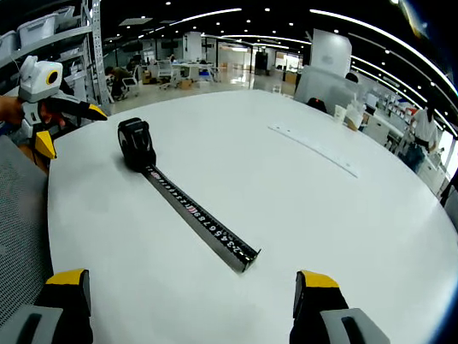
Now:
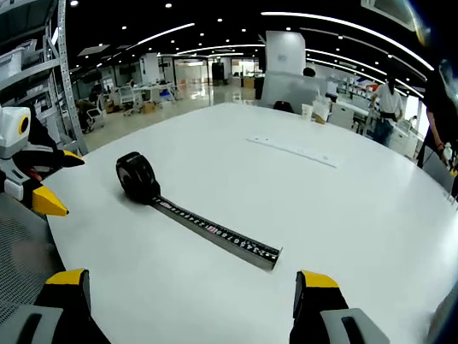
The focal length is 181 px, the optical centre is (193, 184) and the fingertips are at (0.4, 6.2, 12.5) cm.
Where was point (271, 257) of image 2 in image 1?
[244, 257]
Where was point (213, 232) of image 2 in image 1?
[191, 212]
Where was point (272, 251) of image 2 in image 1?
[248, 250]
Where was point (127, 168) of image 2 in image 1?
[125, 132]
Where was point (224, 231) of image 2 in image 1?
[203, 214]
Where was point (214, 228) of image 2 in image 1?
[193, 209]
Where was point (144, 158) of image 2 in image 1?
[145, 125]
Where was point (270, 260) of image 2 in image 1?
[242, 261]
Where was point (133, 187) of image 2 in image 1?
[128, 152]
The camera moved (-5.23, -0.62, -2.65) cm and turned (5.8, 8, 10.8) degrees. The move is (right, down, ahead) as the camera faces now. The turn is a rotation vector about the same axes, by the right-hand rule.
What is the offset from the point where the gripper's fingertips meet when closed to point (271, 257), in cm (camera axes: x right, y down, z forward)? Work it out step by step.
In image 1: (244, 257)
Lens distortion: too large to triangulate
Depth ≈ 19.9 cm
Right of the camera ≈ 9.8 cm
Down from the camera ≈ 9.2 cm
Offset = (right, down, depth) - fingertips = (9.8, 9.2, 19.9) - (0.4, 6.2, 12.5) = (9.4, 3.0, 7.4) cm
Between the fingers? no
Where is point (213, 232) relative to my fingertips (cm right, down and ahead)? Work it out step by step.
In image 1: (191, 212)
Lens distortion: small
Corrected for the turn = (191, 212) rotated by (-5.8, -8, -10.8) degrees = (173, 234)
Shift in x = 173 - 213 = -40 px
Pixels from centre = 173 - 193 = -20 px
Depth = (focal length × move right - pixels from centre × move ahead) / shift = (181 × (-5.23) - (-20) × (-2.65)) / (-40) = (-946.63 - 53) / (-40) = -999.63 / (-40) = 25.0 cm
Right of the camera ≈ 2.9 cm
Down from the camera ≈ 6.8 cm
Offset = (right, down, depth) - fingertips = (2.9, 6.8, 25.0) - (0.4, 6.2, 12.5) = (2.5, 0.6, 12.5) cm
Between the fingers? no
